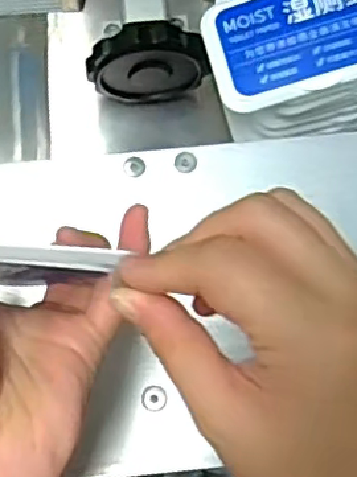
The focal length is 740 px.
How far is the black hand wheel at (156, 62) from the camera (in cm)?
45.7
